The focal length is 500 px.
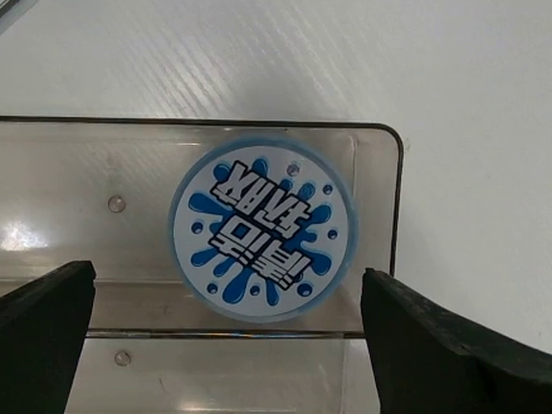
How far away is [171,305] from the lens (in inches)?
8.46

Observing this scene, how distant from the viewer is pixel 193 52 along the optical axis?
223 mm

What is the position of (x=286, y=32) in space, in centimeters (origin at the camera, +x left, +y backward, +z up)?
(-0.4, -22.5, 7.9)

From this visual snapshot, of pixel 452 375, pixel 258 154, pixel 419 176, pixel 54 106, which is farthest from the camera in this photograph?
pixel 419 176

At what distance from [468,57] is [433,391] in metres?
0.186

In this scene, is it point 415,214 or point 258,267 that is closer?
point 258,267

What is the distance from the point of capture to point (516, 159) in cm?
24.4

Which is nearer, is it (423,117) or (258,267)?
(258,267)

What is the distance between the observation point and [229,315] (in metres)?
0.168

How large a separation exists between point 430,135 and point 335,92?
0.164 ft

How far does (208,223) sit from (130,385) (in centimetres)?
12.7

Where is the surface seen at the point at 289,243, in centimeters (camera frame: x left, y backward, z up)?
(-0.4, -16.5, -1.2)

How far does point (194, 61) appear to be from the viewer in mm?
223

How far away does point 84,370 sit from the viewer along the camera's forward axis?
23.8 centimetres

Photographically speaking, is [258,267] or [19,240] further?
[19,240]

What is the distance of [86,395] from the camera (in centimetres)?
24.0

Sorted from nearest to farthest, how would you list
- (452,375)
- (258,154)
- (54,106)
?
(452,375), (258,154), (54,106)

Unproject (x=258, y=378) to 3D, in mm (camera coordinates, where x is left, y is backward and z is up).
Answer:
(9, -246, -86)

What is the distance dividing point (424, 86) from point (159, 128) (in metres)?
0.124

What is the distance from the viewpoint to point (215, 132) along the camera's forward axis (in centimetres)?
22.5

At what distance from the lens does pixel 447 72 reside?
0.235 meters

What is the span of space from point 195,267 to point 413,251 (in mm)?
126

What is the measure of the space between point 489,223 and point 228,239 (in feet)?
0.484
